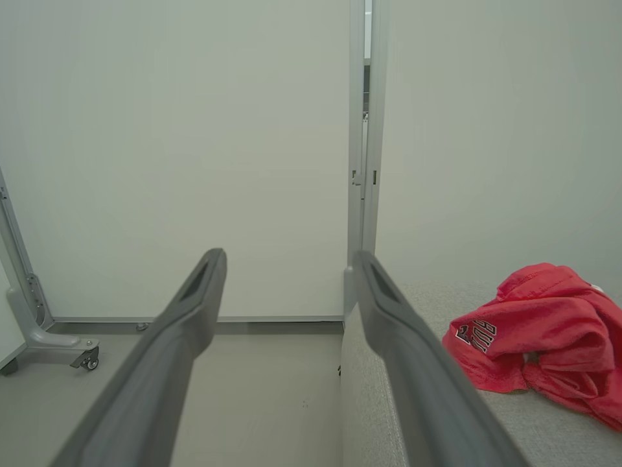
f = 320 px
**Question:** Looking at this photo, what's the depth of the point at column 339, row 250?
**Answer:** 0.882 m

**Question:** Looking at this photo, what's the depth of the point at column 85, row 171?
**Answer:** 0.786 m

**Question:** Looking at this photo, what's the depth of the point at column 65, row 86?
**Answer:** 0.718 m

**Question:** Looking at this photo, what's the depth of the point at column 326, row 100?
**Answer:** 0.760 m

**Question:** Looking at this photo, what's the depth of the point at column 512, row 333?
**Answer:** 0.336 m

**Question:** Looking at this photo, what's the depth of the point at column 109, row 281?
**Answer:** 0.893 m

